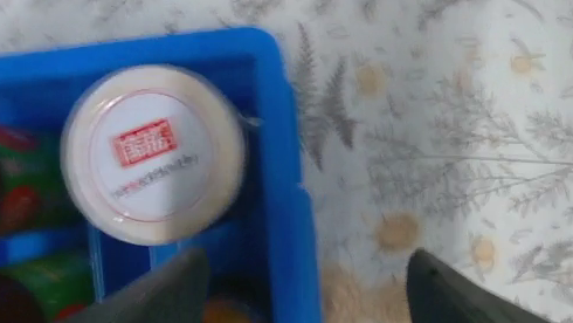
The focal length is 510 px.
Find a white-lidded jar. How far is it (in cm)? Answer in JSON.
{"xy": [152, 138], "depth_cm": 17.4}
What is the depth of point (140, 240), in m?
0.177
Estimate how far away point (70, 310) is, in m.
0.207
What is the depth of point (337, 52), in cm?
26.6
